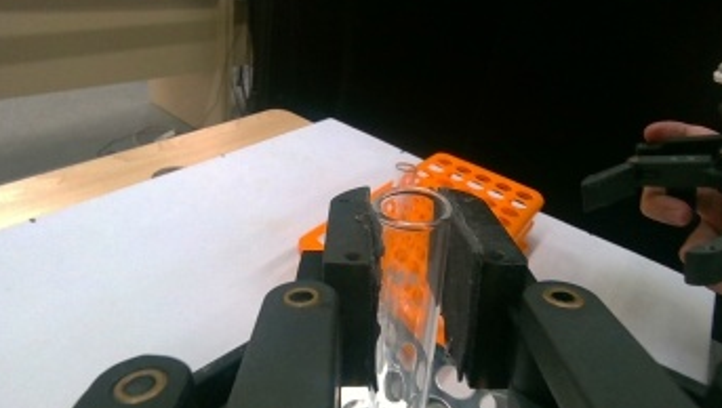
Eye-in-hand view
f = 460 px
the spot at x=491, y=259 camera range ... 3 in
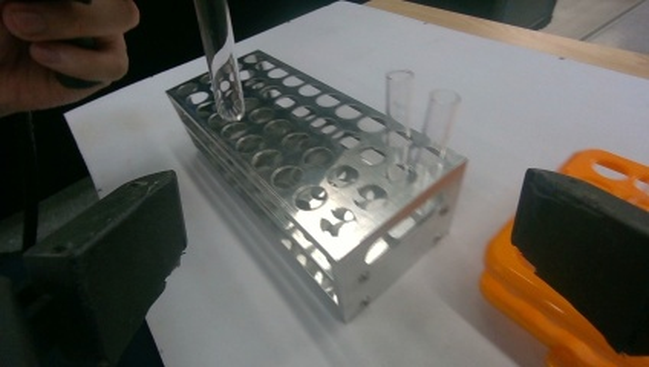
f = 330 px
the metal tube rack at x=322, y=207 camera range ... 7 in
